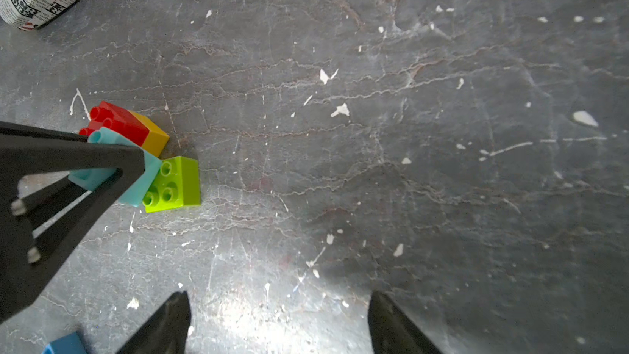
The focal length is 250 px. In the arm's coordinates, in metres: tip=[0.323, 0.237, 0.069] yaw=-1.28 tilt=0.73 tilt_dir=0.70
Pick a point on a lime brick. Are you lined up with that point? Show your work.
Lime brick: at (175, 179)
Going straight down, the gripper lands at: (316, 271)
Offset right in the picture ~ -0.087 m
Offset up in the picture ~ 0.050 m
Picture right, in the arm's axes = (cos(yaw), sin(yaw)) = (cos(-1.28), sin(-1.28)) = (0.287, -0.958)
Picture up, in the arm's axes = (-sin(yaw), cos(yaw)) = (0.958, 0.287)
Move = offset right * picture right + offset up * picture up = -0.087 * (0.287, -0.958) + 0.050 * (0.958, 0.287) = (0.023, 0.098) m
Goal = tip + move = (0.323, 0.237) + (0.023, 0.098) = (0.346, 0.335) m
Distance to move = sqrt(0.023**2 + 0.098**2) = 0.101 m
Lined up (within 0.02 m)? 0.101 >= 0.02, so no
